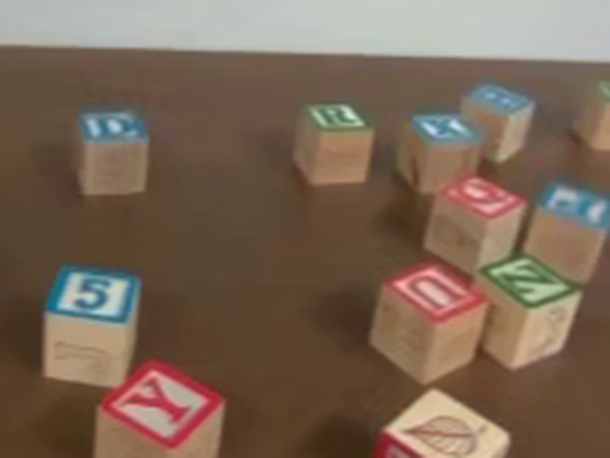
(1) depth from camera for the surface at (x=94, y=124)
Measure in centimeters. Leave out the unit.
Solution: 45.8
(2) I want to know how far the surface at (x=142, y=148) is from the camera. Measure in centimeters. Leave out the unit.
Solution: 45.6
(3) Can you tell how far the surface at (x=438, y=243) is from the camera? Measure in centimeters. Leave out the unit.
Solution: 46.0
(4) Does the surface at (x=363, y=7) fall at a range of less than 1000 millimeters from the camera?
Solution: Yep
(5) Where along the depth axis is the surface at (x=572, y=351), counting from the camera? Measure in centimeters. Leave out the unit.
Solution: 41.7
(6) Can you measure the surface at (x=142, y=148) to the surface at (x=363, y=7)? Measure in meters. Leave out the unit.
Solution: 0.240
